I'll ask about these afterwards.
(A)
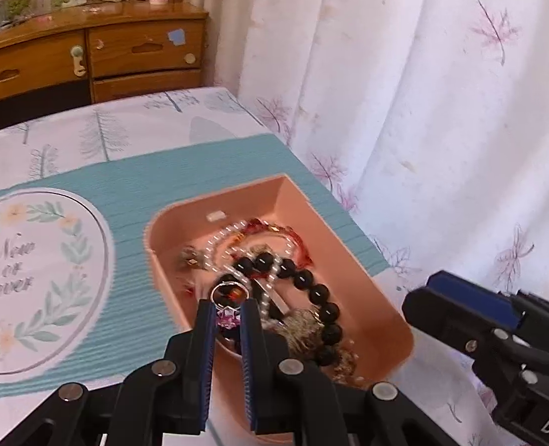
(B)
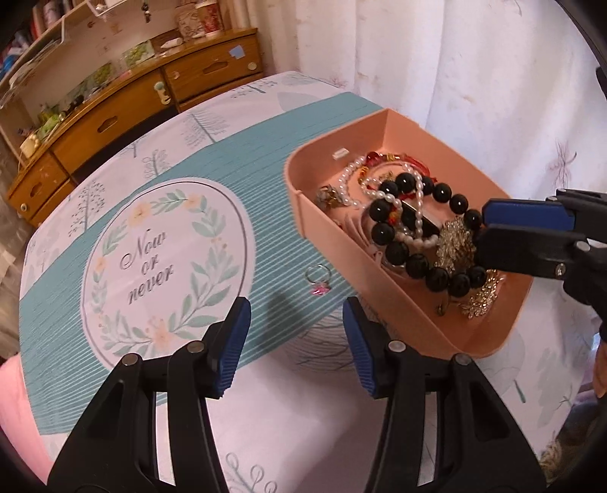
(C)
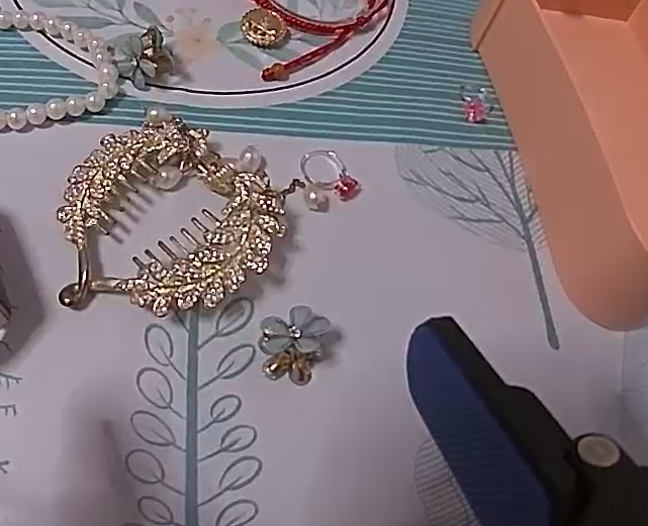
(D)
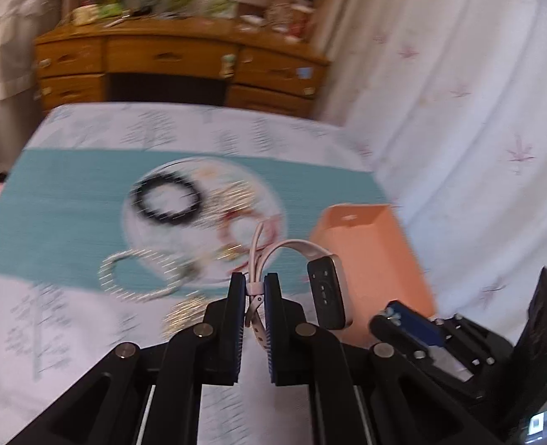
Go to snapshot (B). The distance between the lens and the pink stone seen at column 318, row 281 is 15.2 centimeters.
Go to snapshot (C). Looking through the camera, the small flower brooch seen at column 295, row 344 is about 19.4 centimeters away.
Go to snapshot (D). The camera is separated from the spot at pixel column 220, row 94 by 86.1 centimeters.
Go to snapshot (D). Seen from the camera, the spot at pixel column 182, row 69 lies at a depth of 74.7 centimeters.
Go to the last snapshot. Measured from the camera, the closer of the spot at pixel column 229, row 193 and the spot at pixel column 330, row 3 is the spot at pixel column 229, row 193.
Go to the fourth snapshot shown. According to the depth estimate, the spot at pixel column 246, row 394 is 19.9 centimeters from the camera.
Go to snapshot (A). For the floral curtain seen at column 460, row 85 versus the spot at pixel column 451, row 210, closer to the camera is the floral curtain seen at column 460, row 85.
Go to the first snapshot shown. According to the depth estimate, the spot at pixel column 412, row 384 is 20.4 centimeters from the camera.
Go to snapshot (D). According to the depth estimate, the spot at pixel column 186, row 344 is 7.0 centimeters from the camera.
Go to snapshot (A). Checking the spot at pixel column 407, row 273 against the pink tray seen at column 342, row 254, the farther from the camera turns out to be the spot at pixel column 407, row 273.
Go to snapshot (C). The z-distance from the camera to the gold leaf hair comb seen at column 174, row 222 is 20.0 centimeters.
